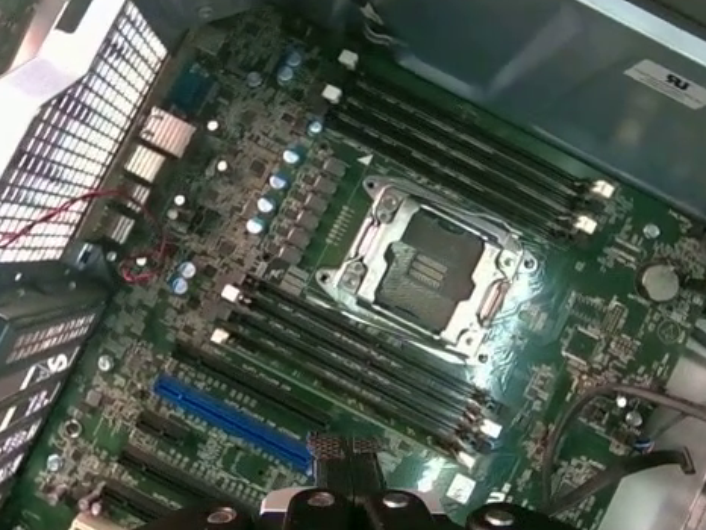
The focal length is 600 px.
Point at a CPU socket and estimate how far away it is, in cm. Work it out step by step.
Pixel: (431, 265)
Opposite edges: (355, 239), (502, 301)
Size in the image = sqrt((502 - 355)^2 + (301 - 239)^2) = 160 px
Actual size: about 8.5 cm
Distance = focal length * actual size / size in the image = 600 * 8.5 / 160 = 31.9 cm
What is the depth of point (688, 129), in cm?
24.0
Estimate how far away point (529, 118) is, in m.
0.312
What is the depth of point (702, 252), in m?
0.322
